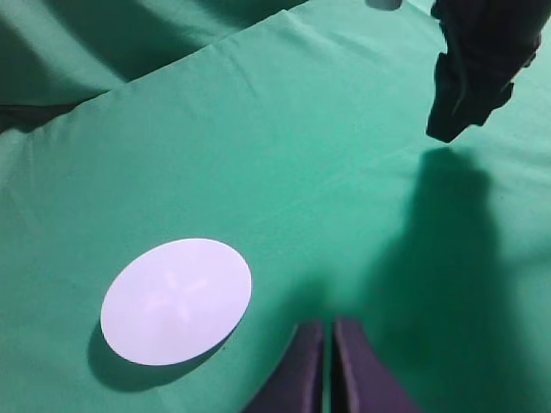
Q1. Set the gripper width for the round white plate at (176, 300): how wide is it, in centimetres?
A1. 11.8

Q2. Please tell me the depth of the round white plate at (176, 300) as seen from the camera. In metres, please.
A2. 0.395

